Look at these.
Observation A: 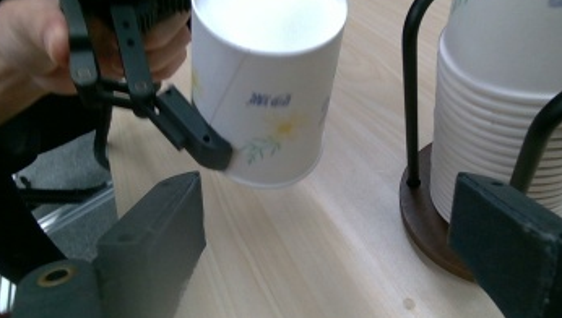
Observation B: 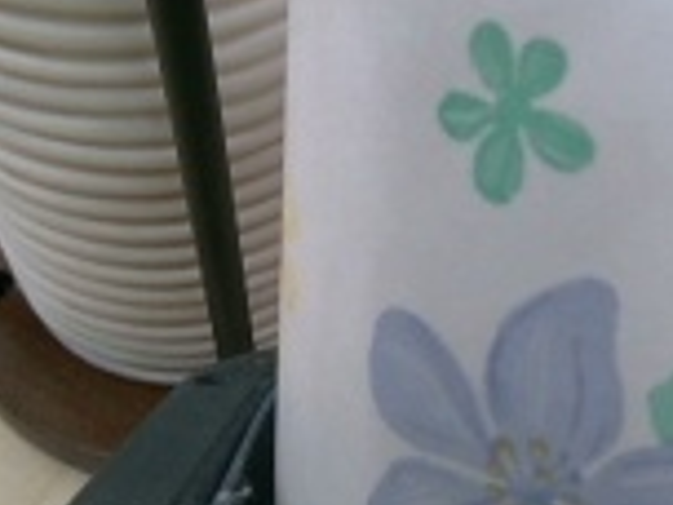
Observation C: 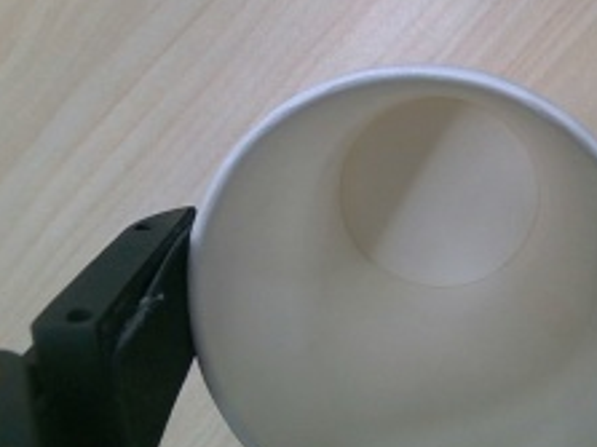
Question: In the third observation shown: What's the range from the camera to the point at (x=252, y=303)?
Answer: About 0.10 m from the camera.

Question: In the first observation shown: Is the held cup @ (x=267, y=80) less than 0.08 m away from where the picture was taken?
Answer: No.

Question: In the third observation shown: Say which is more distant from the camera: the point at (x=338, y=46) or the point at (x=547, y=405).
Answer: The more distant is the point at (x=338, y=46).

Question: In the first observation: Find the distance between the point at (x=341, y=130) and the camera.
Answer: About 0.28 m from the camera.

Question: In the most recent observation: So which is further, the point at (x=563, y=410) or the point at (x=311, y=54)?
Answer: The point at (x=311, y=54) sits farther back.

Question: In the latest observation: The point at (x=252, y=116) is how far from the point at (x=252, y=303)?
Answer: Just about 0.10 m.

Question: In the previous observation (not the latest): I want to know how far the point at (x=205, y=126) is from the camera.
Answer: 0.13 m.

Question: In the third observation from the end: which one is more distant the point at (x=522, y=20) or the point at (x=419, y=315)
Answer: The point at (x=419, y=315) is further.

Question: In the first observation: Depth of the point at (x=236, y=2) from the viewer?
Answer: I'd estimate 0.12 m.

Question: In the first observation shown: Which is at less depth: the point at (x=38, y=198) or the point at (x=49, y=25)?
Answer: The point at (x=49, y=25), it seems.

